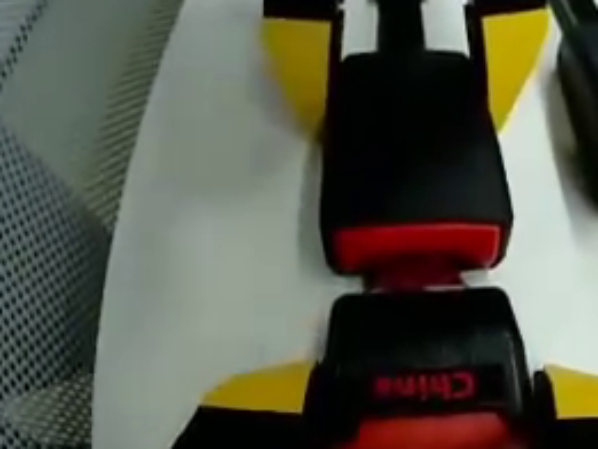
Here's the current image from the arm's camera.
Question: What's the front-to-back distance from the spot at [569, 342] to the spot at [182, 250], relative to the camera? Use a full sentence.
Answer: The front-to-back separation from the spot at [569, 342] back to the spot at [182, 250] is 35 mm.

Question: What's the front-to-back distance from the spot at [466, 285] to the spot at [541, 67], relative to the camera? Use a full sentence.
Answer: The front-to-back separation from the spot at [466, 285] back to the spot at [541, 67] is 38 mm.

Question: What's the depth of the spot at [221, 365] in this frame? Use a full sentence.
Answer: The spot at [221, 365] lies at roughly 146 mm from the camera.

Question: In this picture, how far from the camera is the spot at [195, 266]? Use a full sentence.
Answer: The range from the camera to the spot at [195, 266] is 161 mm.

Question: In the actual world, the spot at [466, 285] is how far from the spot at [182, 250]? Use a full sentence.
Answer: The actual distance between the spot at [466, 285] and the spot at [182, 250] is close to 93 mm.

Question: How far into the scene is the spot at [418, 76], counting from the camera? Use a full sentence.
Answer: Looking through the camera, the spot at [418, 76] is about 147 mm away.

Question: From the spot at [418, 76], how far is the spot at [221, 365]? Use a full sentence.
Answer: The estimated distance from the spot at [221, 365] to the spot at [418, 76] is 111 mm.

